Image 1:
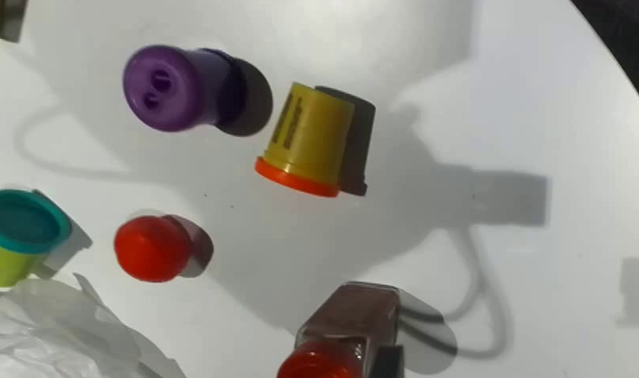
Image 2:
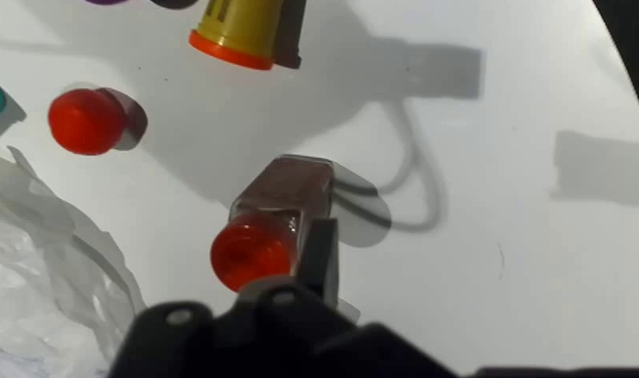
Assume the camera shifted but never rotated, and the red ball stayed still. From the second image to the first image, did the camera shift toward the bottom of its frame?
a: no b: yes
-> a
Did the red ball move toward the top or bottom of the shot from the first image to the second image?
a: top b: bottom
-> a
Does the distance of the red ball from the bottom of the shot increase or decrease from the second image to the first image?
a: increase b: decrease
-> b
